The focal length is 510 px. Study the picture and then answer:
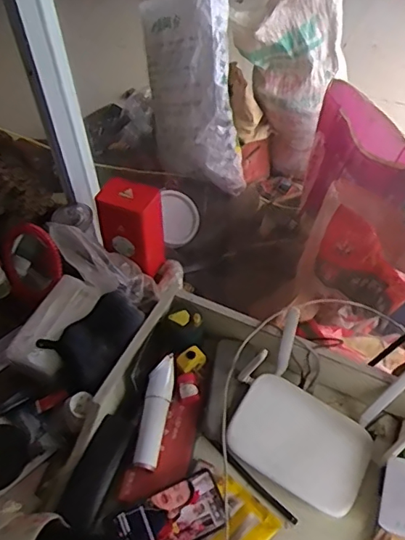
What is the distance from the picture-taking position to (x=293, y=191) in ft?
6.099

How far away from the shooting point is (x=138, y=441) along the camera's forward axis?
72.3 centimetres

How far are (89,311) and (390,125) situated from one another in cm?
100.2

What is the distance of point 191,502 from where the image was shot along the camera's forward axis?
68.9 cm

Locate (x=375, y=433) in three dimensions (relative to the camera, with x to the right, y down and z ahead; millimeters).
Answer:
(254, 240, 769)

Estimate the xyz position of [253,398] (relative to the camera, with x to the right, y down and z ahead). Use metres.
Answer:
(0.074, 0.186, 0.751)

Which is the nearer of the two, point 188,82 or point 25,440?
point 25,440

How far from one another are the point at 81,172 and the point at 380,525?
72.3cm

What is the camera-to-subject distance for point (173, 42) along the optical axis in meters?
1.611

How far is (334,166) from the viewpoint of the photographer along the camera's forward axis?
1538 millimetres

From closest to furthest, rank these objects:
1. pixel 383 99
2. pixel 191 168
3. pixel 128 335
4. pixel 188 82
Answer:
1. pixel 128 335
2. pixel 188 82
3. pixel 191 168
4. pixel 383 99

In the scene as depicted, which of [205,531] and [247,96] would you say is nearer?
[205,531]

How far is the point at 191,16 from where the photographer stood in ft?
5.055

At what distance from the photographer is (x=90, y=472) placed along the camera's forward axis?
70.9cm

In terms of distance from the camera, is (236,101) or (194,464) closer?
(194,464)

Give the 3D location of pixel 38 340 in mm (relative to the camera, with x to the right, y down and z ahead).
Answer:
(-265, 112, 811)

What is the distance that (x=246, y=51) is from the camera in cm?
167.2

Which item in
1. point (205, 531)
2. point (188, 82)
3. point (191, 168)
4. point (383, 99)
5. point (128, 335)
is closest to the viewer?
point (205, 531)

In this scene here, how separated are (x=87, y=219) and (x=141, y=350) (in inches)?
11.22

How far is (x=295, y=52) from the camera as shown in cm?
167.0

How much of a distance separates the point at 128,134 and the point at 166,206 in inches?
26.31

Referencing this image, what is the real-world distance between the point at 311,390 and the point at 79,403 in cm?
34.7
